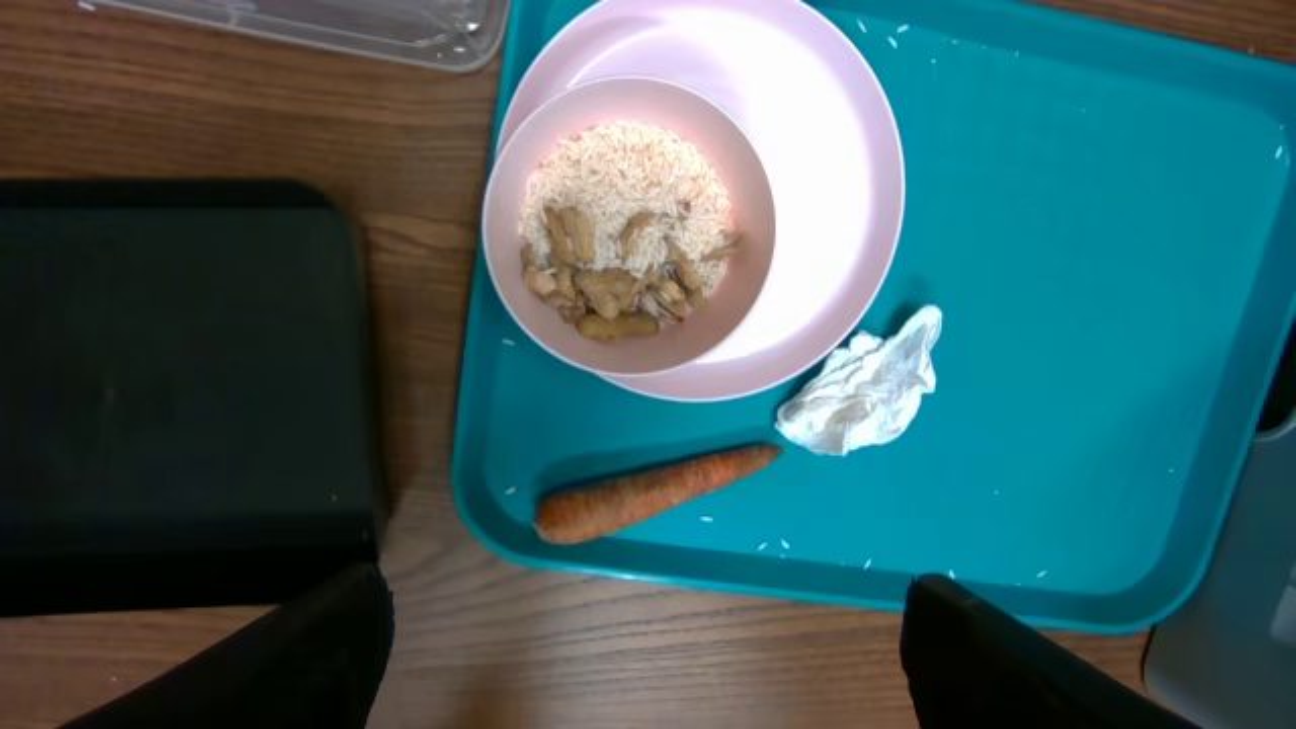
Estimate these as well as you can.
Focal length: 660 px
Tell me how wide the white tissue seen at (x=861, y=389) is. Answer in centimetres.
The white tissue seen at (x=861, y=389) is approximately 4.9 centimetres in width.
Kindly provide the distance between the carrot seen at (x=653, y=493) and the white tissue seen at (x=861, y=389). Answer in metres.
Measured in 3D, the distance from the carrot seen at (x=653, y=493) to the white tissue seen at (x=861, y=389) is 0.114 metres.
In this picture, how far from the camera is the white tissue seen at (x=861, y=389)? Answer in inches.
From where the picture was taken, the white tissue seen at (x=861, y=389) is about 12.7 inches away.
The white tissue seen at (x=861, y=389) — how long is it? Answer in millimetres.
Tip to tip, the white tissue seen at (x=861, y=389) measures about 91 millimetres.
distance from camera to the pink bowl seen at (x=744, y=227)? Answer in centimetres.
The pink bowl seen at (x=744, y=227) is at a depth of 28.9 centimetres.
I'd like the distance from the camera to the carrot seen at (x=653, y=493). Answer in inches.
Relative to the camera, the carrot seen at (x=653, y=493) sits at a depth of 12.7 inches.
